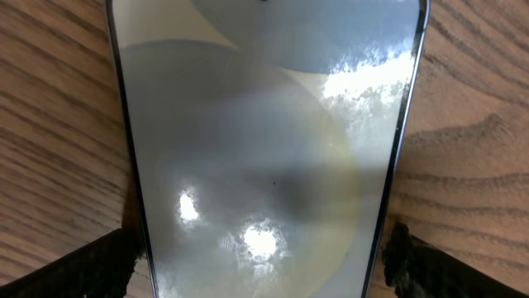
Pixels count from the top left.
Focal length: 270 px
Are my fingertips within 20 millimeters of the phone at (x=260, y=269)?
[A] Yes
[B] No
[A] Yes
